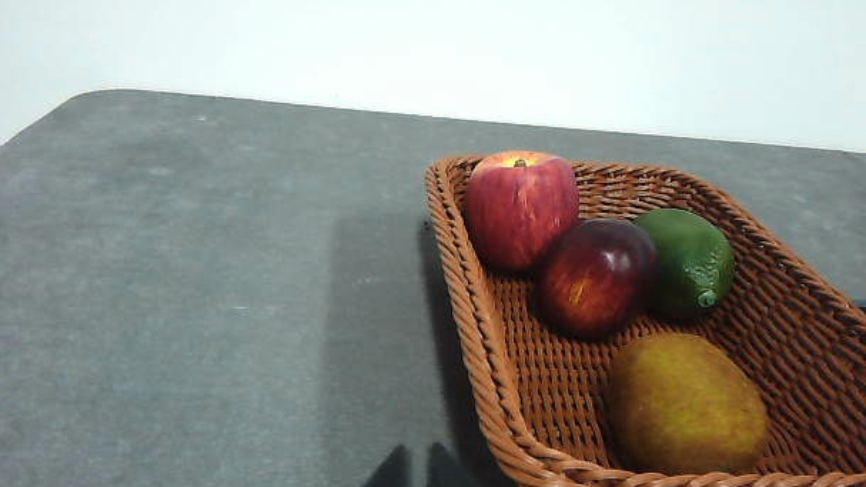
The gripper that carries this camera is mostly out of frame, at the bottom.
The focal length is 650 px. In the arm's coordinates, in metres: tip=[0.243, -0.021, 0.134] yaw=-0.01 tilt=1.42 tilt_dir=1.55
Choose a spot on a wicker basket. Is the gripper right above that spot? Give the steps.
Wicker basket: pixel (793, 349)
Where the gripper would land: below the image
Gap right in the image ≈ 0.190 m
Gap up in the image ≈ 0.179 m
Image right, in the arm's axes = (cos(yaw), sin(yaw)) = (cos(-0.01), sin(-0.01)) = (1.000, -0.010)
Image up, in the arm's axes = (-sin(yaw), cos(yaw)) = (0.010, 1.000)
Move = gap right * image right + gap up * image up = 0.190 * (1.000, -0.010) + 0.179 * (0.010, 1.000) = (0.192, 0.177) m
New position = tip + move = (0.243, -0.021) + (0.192, 0.177) = (0.435, 0.156) m
Length of the move = sqrt(0.192^2 + 0.177^2) = 0.261 m
Lined up (within 0.02 m)? 0.261 >= 0.02, so no
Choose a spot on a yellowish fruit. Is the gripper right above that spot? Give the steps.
Yellowish fruit: pixel (685, 403)
Where the gripper would land: below the image
Gap right in the image ≈ 0.110 m
Gap up in the image ≈ 0.114 m
Image right, in the arm's axes = (cos(yaw), sin(yaw)) = (cos(-0.01), sin(-0.01)) = (1.000, -0.010)
Image up, in the arm's axes = (-sin(yaw), cos(yaw)) = (0.010, 1.000)
Move = gap right * image right + gap up * image up = 0.110 * (1.000, -0.010) + 0.114 * (0.010, 1.000) = (0.111, 0.113) m
New position = tip + move = (0.243, -0.021) + (0.111, 0.113) = (0.354, 0.092) m
Length of the move = sqrt(0.111^2 + 0.113^2) = 0.158 m
Lined up (within 0.02 m)? 0.158 >= 0.02, so no
